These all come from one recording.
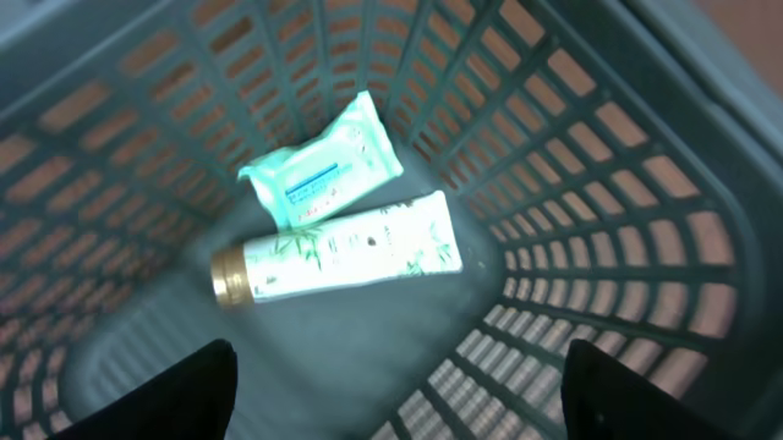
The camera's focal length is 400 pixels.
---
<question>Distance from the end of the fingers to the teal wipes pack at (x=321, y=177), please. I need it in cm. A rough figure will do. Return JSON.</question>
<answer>{"result_cm": 27}</answer>
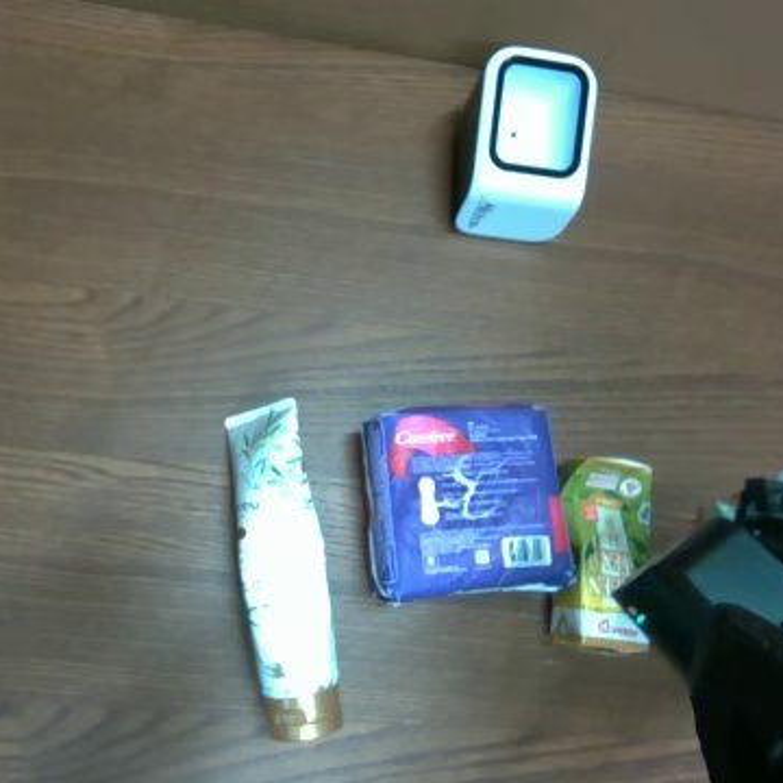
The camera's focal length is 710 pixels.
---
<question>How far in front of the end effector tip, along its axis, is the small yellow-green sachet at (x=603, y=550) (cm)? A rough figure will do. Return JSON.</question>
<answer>{"result_cm": 32}</answer>
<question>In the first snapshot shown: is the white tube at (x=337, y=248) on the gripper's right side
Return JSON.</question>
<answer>{"result": false}</answer>
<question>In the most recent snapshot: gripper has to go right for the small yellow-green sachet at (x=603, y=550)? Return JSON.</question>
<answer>{"result": true}</answer>
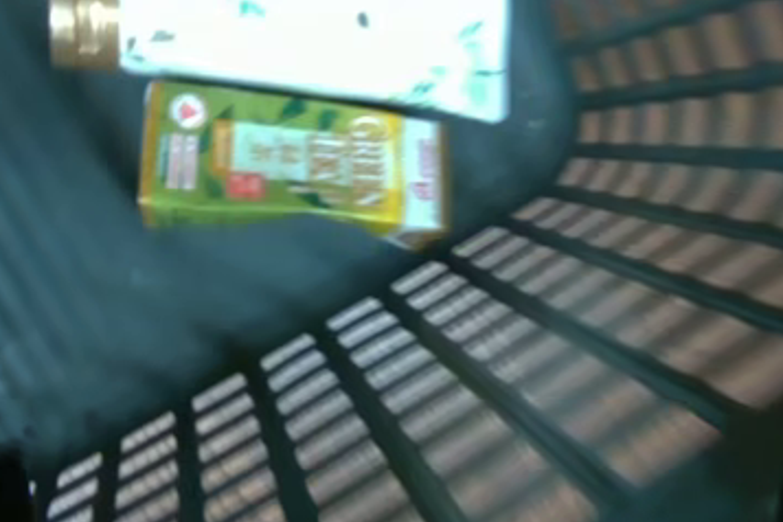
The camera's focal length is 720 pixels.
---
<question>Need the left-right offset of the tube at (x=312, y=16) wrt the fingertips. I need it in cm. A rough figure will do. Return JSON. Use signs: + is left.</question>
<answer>{"left_cm": 4}</answer>
